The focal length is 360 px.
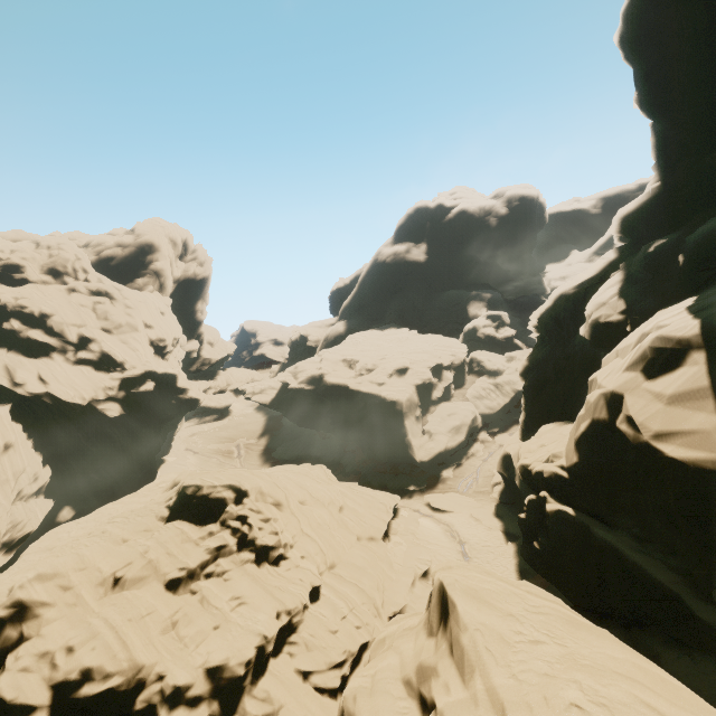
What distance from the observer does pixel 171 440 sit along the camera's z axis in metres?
66.6

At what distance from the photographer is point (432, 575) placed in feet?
39.0

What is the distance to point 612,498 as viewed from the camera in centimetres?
1553

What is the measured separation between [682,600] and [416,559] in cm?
1812

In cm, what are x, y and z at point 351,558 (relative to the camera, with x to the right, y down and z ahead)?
(-40, 1322, 2356)

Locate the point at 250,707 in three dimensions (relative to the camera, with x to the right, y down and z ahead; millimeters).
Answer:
(-4238, 13725, 14055)

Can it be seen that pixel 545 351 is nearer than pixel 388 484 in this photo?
Yes

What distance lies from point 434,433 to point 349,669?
29.2 metres

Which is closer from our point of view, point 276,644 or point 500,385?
point 276,644

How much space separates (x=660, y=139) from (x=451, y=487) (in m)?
33.8

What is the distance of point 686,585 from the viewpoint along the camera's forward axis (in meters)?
11.9

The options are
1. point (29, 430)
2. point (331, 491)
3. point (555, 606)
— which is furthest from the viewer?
point (29, 430)

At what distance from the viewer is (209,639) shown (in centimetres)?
1502

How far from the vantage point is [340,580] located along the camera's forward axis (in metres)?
21.5

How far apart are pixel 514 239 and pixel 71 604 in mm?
87695

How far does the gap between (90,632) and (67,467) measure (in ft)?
120

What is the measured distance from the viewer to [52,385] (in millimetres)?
43344

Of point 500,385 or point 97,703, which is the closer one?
point 97,703

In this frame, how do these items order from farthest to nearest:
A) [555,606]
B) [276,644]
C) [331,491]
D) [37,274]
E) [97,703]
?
[37,274] → [331,491] → [276,644] → [97,703] → [555,606]

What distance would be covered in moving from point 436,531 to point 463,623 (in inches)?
953

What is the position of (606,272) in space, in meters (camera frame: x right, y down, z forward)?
(17.23, -5.92, 24.78)

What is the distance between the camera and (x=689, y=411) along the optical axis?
11.6 m

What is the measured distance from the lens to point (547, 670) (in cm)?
816
